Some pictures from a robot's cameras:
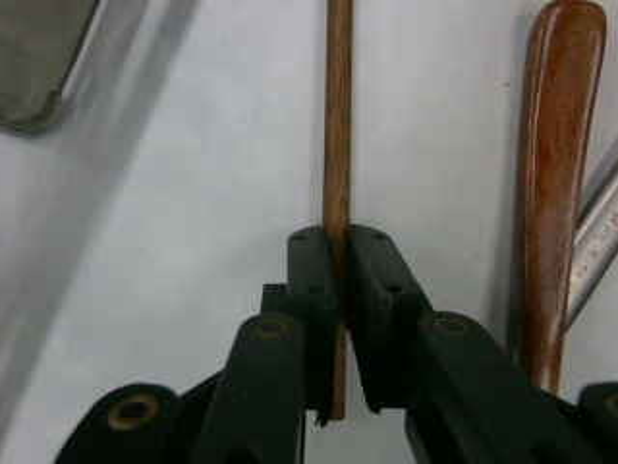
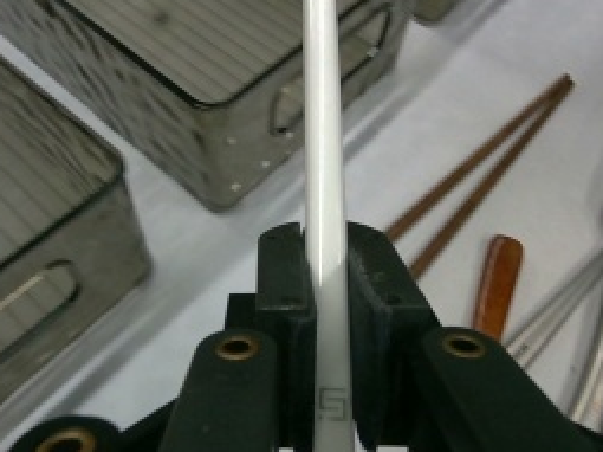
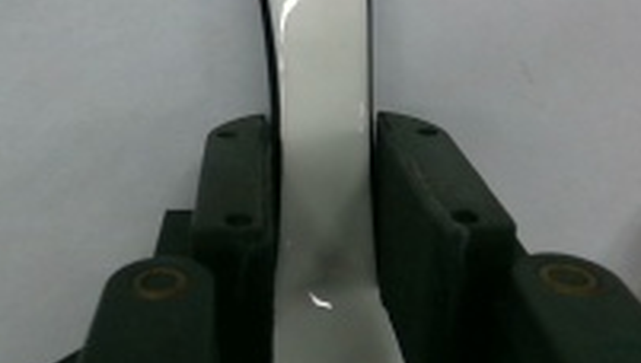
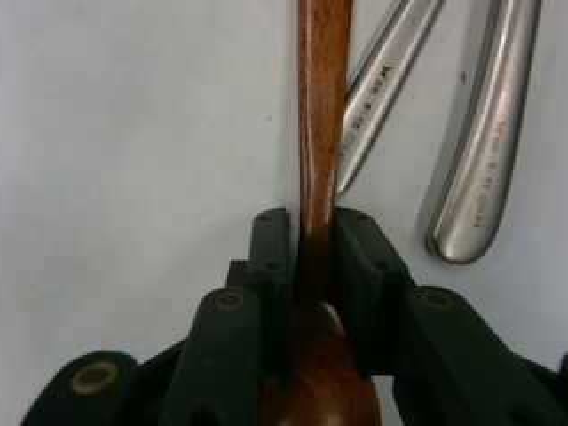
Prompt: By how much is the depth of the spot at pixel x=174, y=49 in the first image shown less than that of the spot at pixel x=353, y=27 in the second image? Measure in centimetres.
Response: 11.4 centimeters

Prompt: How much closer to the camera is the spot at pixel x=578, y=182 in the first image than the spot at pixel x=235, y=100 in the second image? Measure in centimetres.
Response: 8.4 centimeters

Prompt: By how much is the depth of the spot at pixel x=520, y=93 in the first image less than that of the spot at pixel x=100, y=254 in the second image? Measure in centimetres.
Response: 7.7 centimeters

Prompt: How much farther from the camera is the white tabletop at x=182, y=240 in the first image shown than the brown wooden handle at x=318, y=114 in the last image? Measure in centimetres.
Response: 2.1 centimeters

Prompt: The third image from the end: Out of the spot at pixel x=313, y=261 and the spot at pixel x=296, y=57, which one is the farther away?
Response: the spot at pixel x=296, y=57

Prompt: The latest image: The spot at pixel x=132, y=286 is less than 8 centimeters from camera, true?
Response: no

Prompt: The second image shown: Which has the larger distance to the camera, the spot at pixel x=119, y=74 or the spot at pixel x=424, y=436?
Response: the spot at pixel x=119, y=74

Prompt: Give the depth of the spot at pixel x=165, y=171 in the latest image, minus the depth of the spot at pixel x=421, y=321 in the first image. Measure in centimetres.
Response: 4.1 centimeters

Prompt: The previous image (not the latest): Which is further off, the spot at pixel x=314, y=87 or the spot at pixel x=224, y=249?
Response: the spot at pixel x=314, y=87

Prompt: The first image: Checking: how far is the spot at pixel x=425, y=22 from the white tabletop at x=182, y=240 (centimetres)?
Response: 8.5 centimeters

